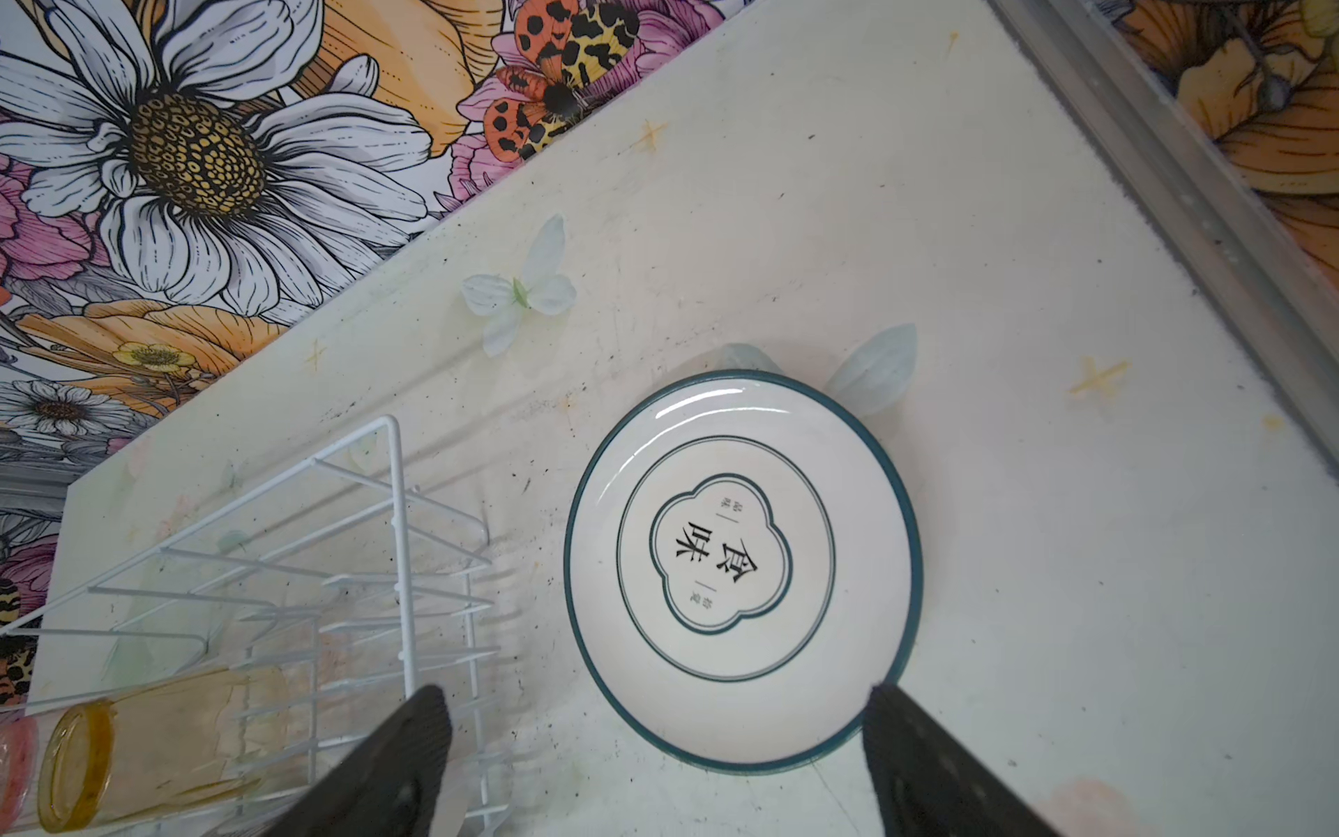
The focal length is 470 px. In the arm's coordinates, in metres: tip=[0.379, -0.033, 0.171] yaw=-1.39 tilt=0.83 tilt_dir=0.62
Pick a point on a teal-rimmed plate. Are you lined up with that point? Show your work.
Teal-rimmed plate: at (743, 572)
Where the gripper would land, going straight down: (780, 635)
Error right in the image ≈ -0.017 m
Error up in the image ≈ 0.028 m
Image right, in the arm's axes = (cos(yaw), sin(yaw)) = (cos(-1.39), sin(-1.39)) = (0.180, -0.984)
Image up, in the arm's axes = (-sin(yaw), cos(yaw)) = (0.984, 0.180)
Move = error right · image right + error up · image up = -0.017 · (0.180, -0.984) + 0.028 · (0.984, 0.180) = (0.024, 0.022) m
New position = tip + move = (0.379, -0.033) + (0.024, 0.022) = (0.403, -0.011) m
Distance to move = √(0.024² + 0.022²) = 0.033 m
Lined up (within 0.02 m)? 0.033 ≥ 0.02, so no
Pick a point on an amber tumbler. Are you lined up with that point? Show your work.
Amber tumbler: at (145, 747)
Where the gripper would land, going straight down: (780, 635)
Error right in the image ≈ -0.351 m
Error up in the image ≈ -0.061 m
Image right, in the arm's axes = (cos(yaw), sin(yaw)) = (cos(-1.39), sin(-1.39)) = (0.180, -0.984)
Image up, in the arm's axes = (-sin(yaw), cos(yaw)) = (0.984, 0.180)
Move = error right · image right + error up · image up = -0.351 · (0.180, -0.984) + (-0.061) · (0.984, 0.180) = (-0.123, 0.334) m
New position = tip + move = (0.379, -0.033) + (-0.123, 0.334) = (0.256, 0.301) m
Distance to move = √((-0.123)² + 0.334²) = 0.356 m
Lined up (within 0.02 m)? 0.356 ≥ 0.02, so no
